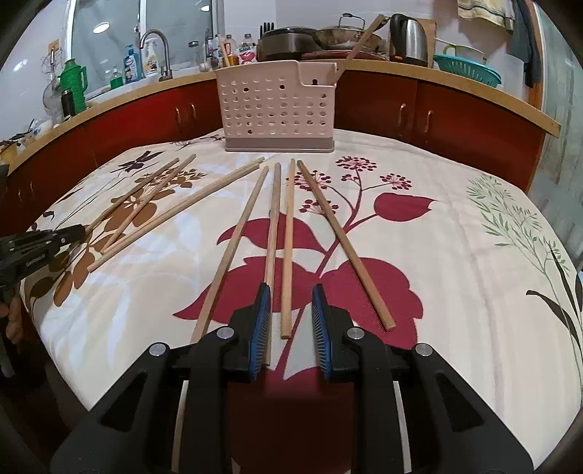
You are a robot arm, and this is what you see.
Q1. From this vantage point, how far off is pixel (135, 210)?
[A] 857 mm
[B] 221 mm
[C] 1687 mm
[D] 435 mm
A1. [B]

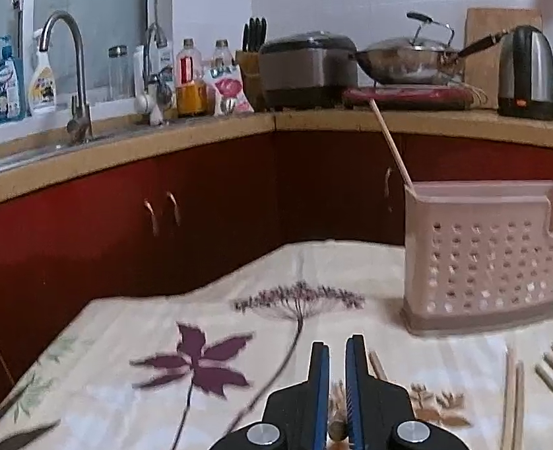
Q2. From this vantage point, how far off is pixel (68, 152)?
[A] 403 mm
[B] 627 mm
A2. [B]

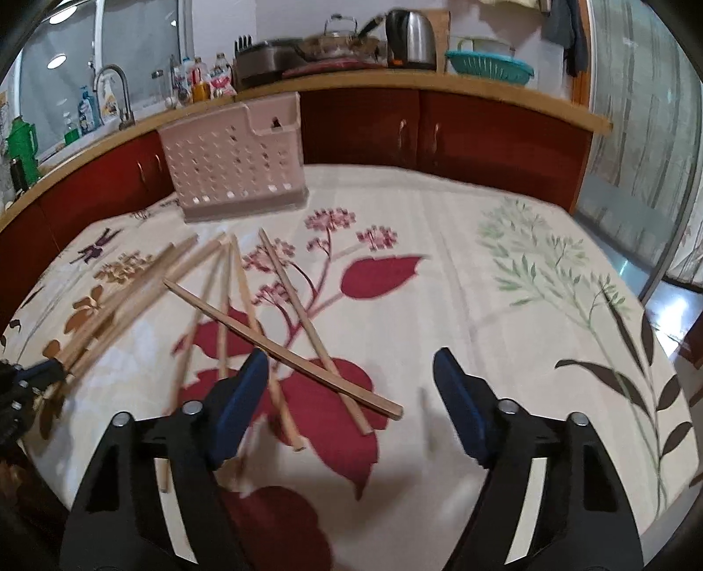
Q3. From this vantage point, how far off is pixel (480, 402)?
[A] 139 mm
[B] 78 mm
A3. [B]

